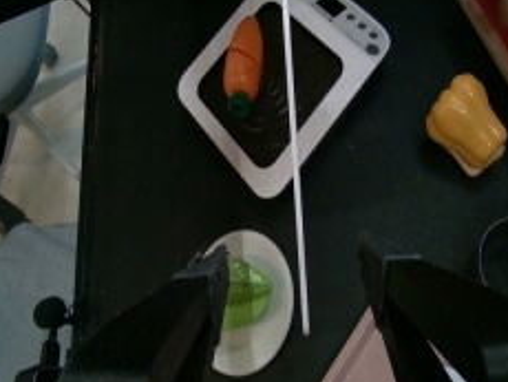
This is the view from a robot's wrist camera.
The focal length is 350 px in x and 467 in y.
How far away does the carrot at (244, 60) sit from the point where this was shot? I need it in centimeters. 29.8 cm
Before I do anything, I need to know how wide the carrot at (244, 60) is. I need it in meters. 0.031 m
